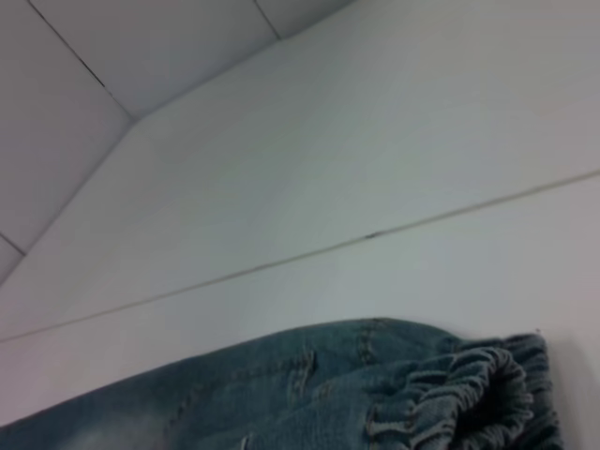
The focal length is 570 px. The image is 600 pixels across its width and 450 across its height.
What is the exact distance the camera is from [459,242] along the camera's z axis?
36.2 cm

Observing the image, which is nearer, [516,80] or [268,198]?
[516,80]

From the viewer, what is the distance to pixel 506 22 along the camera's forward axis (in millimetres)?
551

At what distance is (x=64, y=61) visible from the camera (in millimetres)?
1078

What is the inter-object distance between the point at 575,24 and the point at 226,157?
423 millimetres

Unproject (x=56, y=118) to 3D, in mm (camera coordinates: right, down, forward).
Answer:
(-451, -197, 1042)

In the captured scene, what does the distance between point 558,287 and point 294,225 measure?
252 millimetres

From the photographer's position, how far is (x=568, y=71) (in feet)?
1.410

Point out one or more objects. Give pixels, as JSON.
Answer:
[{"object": "waist", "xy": [469, 388]}]

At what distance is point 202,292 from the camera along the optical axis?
511mm

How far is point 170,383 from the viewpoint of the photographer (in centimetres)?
41.6

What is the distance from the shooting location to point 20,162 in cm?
97.0

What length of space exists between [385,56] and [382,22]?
0.410ft

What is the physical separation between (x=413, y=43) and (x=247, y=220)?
28.4 centimetres

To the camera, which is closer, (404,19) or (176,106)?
(404,19)

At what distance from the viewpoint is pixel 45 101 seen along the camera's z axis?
3.380ft

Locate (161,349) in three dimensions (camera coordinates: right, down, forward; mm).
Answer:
(-121, 103, 481)

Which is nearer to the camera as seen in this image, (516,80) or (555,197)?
(555,197)
